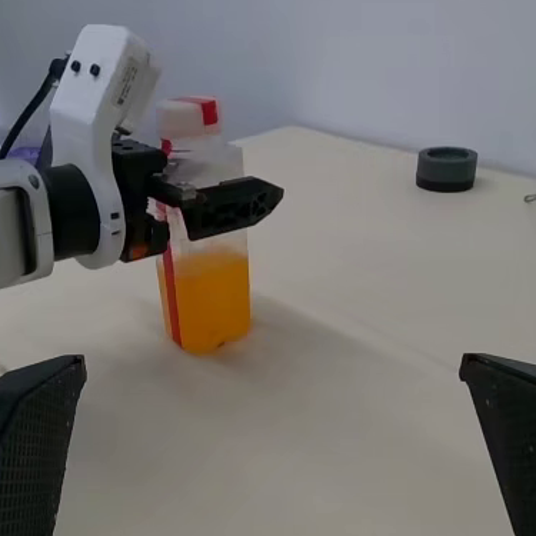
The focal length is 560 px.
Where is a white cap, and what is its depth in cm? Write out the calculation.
Pixel: (185, 117)
Edges: (186, 97), (189, 137)
Size in the image = sqrt((189 - 186)^2 + (137 - 97)^2) = 40 px
True size: about 2.4 cm
Depth = focal length * true size / size in the image = 560 * 2.4 / 40 = 33.6 cm
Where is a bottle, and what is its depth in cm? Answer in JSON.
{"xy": [203, 275], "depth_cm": 37.2}
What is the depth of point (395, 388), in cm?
34.5
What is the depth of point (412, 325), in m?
0.406
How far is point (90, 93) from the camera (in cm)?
28.4
